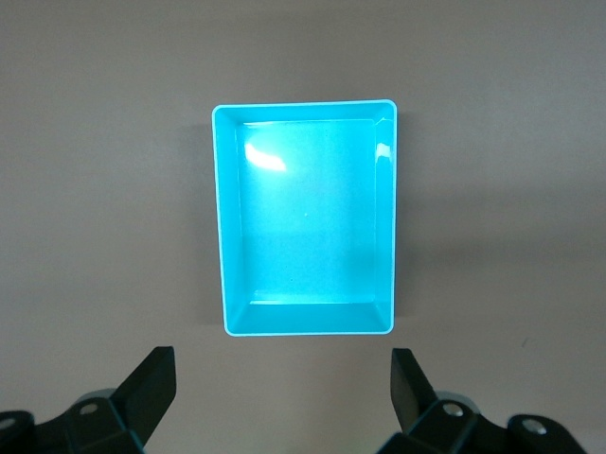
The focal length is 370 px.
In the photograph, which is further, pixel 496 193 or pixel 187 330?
pixel 187 330

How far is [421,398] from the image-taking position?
0.114 meters

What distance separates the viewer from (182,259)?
2.010 feet

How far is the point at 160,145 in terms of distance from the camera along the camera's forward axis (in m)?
0.581

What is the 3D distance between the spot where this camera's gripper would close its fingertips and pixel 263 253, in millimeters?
449

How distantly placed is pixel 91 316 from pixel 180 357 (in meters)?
0.169

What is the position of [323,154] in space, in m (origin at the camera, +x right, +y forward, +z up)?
(0.027, 0.581, 0.121)

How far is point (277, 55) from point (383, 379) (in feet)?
1.859

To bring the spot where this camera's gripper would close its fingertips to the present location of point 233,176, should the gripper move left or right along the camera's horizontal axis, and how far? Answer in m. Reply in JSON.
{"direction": "left", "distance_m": 0.101}

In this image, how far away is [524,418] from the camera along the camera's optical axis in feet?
0.328

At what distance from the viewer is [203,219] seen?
60.1 cm

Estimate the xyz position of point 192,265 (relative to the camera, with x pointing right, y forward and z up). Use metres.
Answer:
(-0.190, 0.614, -0.057)

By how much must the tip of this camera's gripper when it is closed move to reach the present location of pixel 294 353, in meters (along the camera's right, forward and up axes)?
(-0.011, 0.473, -0.151)

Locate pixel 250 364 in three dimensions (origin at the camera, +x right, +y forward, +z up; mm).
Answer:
(-97, 642, -235)

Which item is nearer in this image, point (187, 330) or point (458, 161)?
point (458, 161)

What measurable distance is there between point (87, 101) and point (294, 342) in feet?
1.691

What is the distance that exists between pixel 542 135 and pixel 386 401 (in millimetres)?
513

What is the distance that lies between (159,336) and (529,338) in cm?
64.1

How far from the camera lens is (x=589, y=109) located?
1.846ft

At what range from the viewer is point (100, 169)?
0.589 m

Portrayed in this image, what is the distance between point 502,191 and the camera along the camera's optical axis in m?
0.586

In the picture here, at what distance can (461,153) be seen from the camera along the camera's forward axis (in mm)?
577

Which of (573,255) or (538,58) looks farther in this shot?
(573,255)

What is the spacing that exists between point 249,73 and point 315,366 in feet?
1.633

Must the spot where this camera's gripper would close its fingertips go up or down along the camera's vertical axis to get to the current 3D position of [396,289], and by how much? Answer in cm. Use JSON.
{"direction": "down", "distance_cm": 3.7}
